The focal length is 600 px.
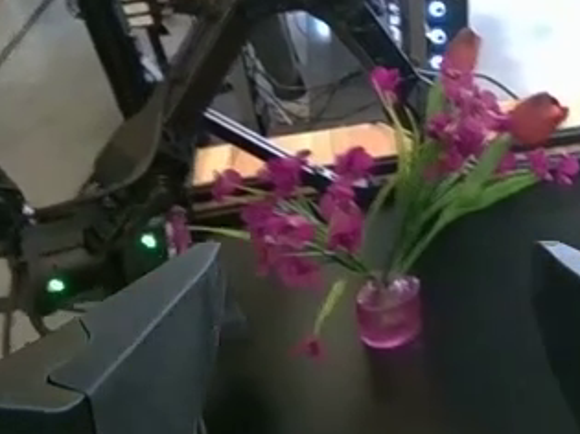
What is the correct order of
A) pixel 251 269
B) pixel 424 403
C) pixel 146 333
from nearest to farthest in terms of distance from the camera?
1. pixel 146 333
2. pixel 424 403
3. pixel 251 269

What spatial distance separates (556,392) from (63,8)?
3.893m

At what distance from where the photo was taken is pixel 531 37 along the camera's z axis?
2593mm

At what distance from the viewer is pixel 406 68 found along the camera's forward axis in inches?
25.20

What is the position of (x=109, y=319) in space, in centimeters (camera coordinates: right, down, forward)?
(-2.2, 1.2, 7.7)

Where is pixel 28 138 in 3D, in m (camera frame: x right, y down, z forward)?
(-1.115, -0.340, 2.641)

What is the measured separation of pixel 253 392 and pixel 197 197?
32.3cm

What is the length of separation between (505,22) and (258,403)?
2.596 metres

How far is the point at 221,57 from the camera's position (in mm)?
505

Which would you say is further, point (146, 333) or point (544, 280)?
point (544, 280)

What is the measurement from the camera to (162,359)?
0.256 feet

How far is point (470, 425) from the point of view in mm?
574

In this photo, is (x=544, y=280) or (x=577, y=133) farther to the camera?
(x=577, y=133)

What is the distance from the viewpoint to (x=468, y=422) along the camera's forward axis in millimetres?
577

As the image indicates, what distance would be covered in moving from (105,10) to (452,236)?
0.484 meters

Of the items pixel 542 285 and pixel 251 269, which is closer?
pixel 542 285

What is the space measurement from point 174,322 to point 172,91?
0.453 m

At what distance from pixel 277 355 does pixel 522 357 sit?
0.260 metres

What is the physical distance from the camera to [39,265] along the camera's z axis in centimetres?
49.0

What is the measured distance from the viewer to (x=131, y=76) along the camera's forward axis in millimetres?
688

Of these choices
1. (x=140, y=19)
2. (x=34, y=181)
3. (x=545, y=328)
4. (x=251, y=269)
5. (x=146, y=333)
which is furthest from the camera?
(x=34, y=181)

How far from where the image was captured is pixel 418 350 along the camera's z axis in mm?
645

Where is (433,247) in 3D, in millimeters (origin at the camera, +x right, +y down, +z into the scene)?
(181, 37, 745)
